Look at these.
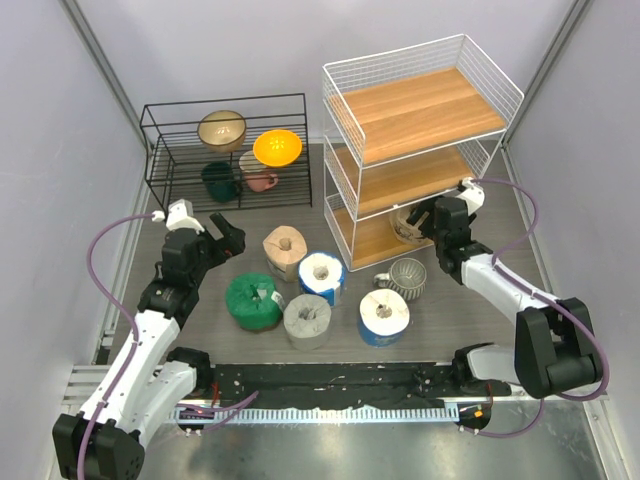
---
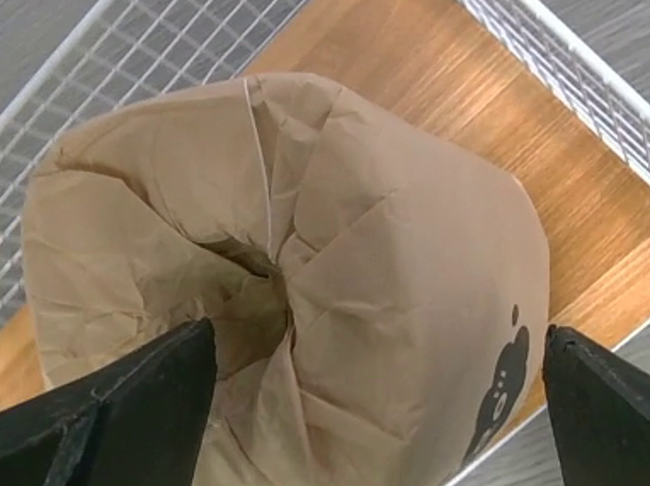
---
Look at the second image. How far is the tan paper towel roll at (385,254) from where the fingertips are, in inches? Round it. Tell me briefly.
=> Approximately 1 in.
